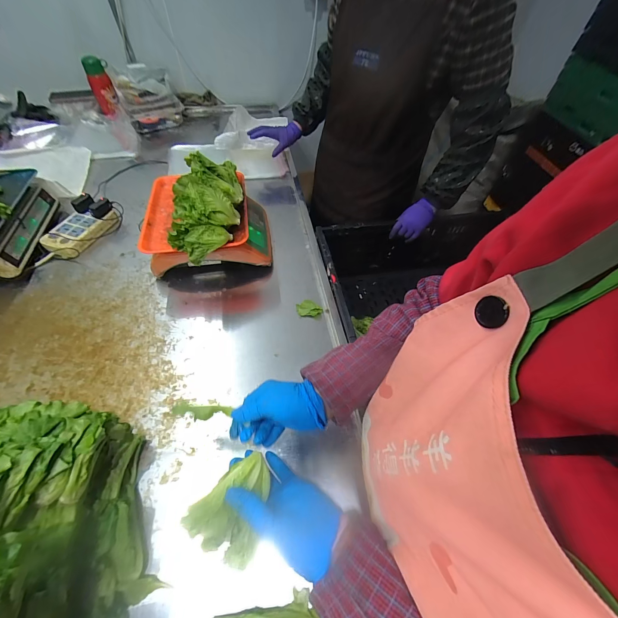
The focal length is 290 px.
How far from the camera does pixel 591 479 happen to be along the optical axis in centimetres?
14.8

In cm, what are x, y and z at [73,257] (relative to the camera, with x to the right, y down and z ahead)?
(-61.0, -13.2, 74.5)

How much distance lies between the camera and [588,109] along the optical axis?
754 millimetres

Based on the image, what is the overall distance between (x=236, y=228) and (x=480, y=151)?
0.63 metres

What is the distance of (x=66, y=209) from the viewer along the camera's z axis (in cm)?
88.1

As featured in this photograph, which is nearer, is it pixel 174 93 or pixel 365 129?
pixel 365 129

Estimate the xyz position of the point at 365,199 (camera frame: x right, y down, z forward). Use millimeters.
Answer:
(176, -337, 888)

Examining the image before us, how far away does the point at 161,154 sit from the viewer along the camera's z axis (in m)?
1.17

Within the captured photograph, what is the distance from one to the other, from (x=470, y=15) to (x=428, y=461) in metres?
0.82

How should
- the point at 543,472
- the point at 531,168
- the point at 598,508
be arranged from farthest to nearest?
the point at 531,168 > the point at 543,472 > the point at 598,508

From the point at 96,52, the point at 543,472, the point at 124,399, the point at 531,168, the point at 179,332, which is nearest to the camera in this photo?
the point at 543,472

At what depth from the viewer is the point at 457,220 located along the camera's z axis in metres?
0.87

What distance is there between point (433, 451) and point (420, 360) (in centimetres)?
10.2

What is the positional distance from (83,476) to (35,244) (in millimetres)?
673

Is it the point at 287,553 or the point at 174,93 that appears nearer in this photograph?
the point at 287,553

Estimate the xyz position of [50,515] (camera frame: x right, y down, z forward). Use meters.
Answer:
(-0.317, 0.253, 0.353)

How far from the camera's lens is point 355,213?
91.8cm

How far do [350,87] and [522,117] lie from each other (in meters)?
0.80

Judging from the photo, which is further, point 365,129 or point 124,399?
point 365,129

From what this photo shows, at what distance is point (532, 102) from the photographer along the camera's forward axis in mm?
1056

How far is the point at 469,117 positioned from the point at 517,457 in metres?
0.81

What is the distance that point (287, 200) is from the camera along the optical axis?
1071 millimetres

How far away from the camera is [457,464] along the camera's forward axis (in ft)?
0.58
